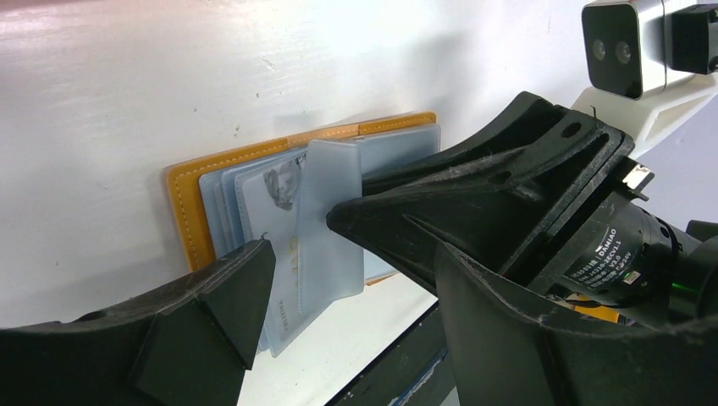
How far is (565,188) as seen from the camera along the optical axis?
149 millimetres

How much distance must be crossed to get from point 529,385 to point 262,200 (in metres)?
0.124

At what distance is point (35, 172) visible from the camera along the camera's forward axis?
112 millimetres

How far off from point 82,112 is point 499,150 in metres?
0.178

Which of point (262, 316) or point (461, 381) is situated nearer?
point (461, 381)

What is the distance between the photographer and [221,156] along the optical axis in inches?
5.99

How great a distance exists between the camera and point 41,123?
0.111 metres

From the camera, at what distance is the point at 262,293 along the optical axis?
0.440 feet

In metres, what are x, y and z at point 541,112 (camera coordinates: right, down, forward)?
(0.090, -0.048, 0.185)

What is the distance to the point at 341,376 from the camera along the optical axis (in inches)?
10.06

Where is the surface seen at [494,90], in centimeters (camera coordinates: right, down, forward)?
(11.2, -10.1, 31.4)

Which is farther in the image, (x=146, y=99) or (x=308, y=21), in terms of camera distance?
(x=308, y=21)

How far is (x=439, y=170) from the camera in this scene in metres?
0.197

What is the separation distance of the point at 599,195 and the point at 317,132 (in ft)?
0.431

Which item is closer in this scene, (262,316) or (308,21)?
(262,316)

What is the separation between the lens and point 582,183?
0.148m

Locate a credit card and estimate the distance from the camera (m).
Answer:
(283, 199), 0.167 m
